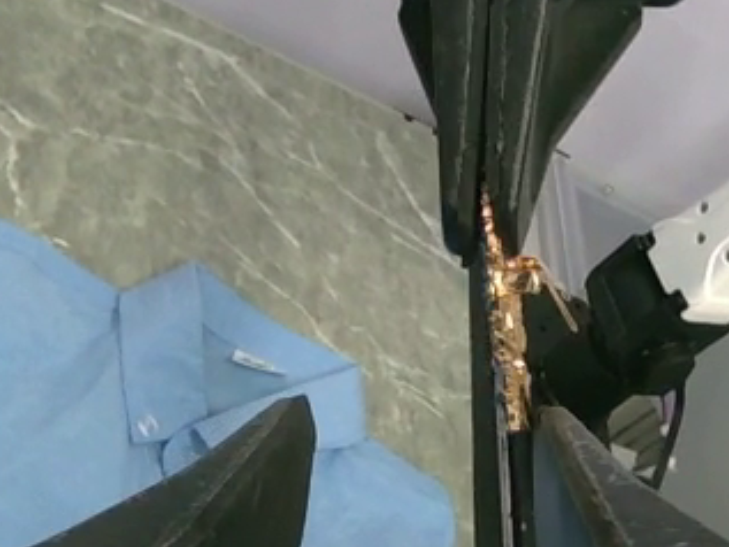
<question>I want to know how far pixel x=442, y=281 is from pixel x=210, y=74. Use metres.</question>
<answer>0.228 metres</answer>
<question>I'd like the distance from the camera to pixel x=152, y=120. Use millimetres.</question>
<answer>622 millimetres</answer>
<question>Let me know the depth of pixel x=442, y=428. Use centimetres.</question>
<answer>58.3 centimetres</answer>
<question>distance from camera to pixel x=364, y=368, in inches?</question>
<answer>22.9 inches</answer>
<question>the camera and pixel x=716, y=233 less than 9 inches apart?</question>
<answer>No</answer>
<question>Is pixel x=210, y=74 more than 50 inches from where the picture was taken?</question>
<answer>No</answer>
